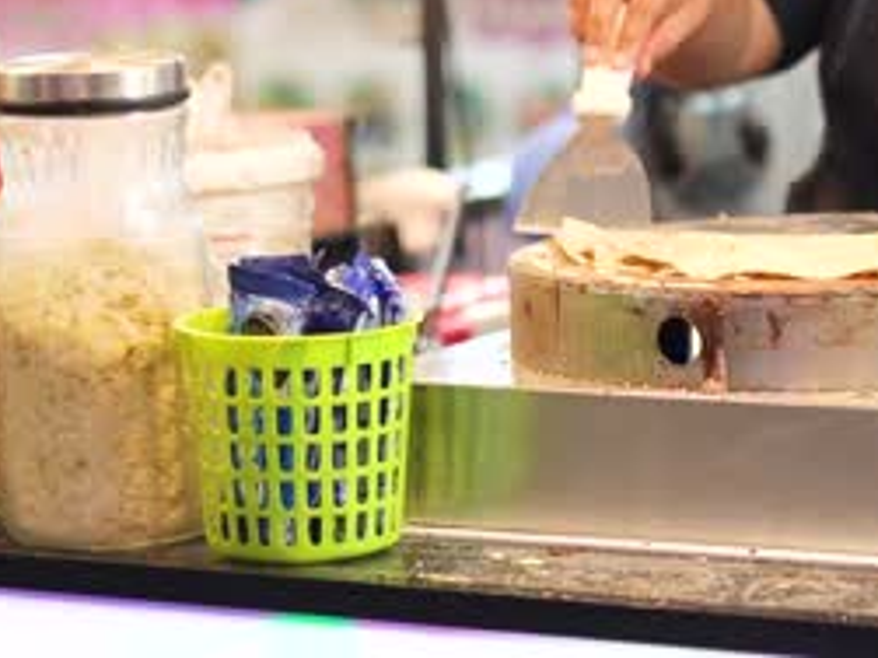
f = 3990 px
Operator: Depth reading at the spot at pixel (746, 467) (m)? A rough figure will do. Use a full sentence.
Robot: The scene depth at the spot at pixel (746, 467) is 2.4m.
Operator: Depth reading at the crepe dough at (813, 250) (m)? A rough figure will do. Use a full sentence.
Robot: The scene depth at the crepe dough at (813, 250) is 2.5m.
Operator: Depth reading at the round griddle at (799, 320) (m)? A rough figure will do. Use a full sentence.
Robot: The scene depth at the round griddle at (799, 320) is 2.4m.
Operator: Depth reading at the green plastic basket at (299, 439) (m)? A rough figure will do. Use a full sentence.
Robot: The scene depth at the green plastic basket at (299, 439) is 2.3m.
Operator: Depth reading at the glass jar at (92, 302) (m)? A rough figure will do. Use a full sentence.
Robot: The scene depth at the glass jar at (92, 302) is 2.4m.
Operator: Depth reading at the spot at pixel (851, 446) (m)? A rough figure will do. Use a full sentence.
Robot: The scene depth at the spot at pixel (851, 446) is 2.3m.
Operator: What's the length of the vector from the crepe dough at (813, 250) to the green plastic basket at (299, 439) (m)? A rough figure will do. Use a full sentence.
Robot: As the crow flies, the crepe dough at (813, 250) to the green plastic basket at (299, 439) is 0.4m.
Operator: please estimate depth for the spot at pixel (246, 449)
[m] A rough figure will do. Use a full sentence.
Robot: The estimated depth of the spot at pixel (246, 449) from the camera is 2.3m.
